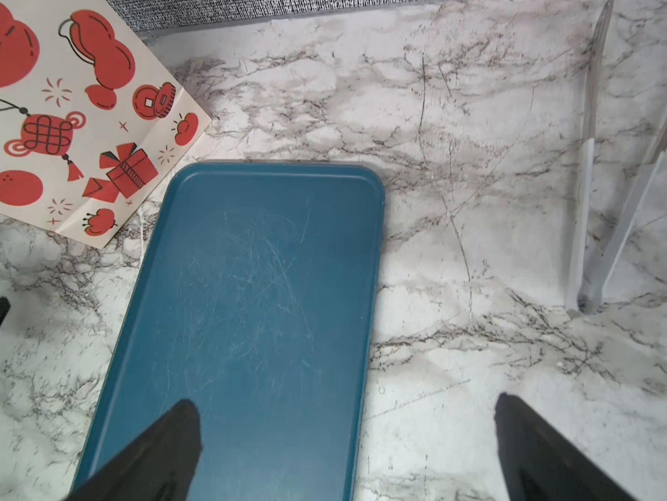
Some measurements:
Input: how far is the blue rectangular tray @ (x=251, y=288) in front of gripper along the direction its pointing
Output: 0.207 metres
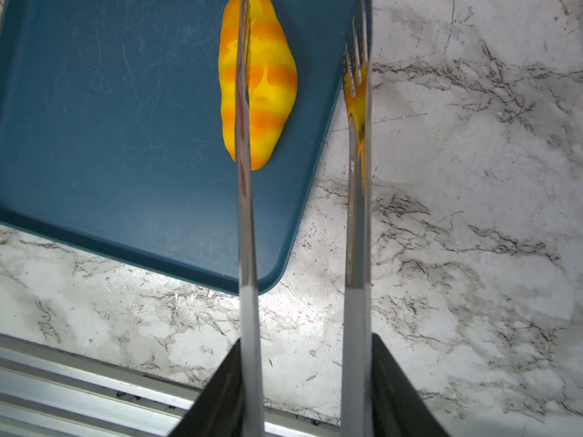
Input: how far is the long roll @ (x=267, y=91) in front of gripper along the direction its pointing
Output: 0.143 metres
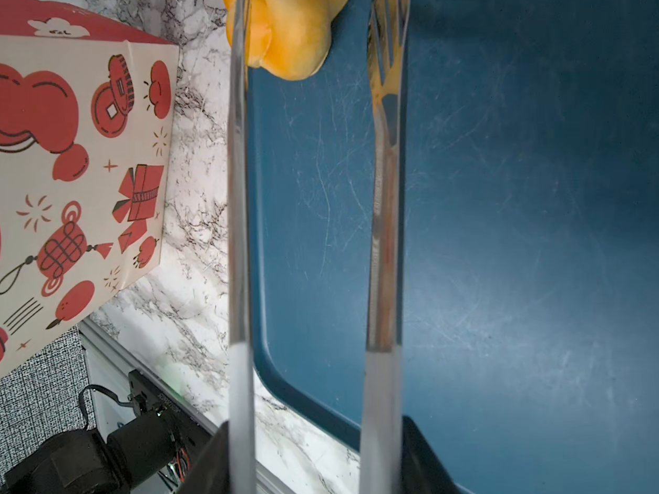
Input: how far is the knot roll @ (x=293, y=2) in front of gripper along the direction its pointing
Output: 0.137 metres
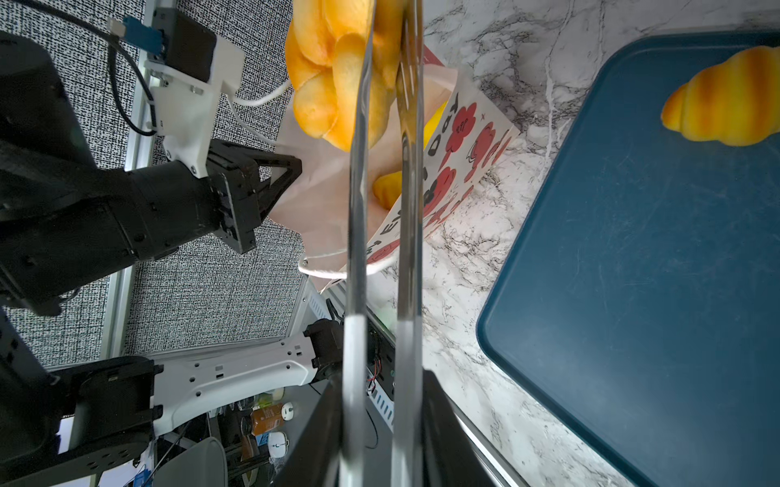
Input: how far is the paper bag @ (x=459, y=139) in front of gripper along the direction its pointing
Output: 0.195 metres
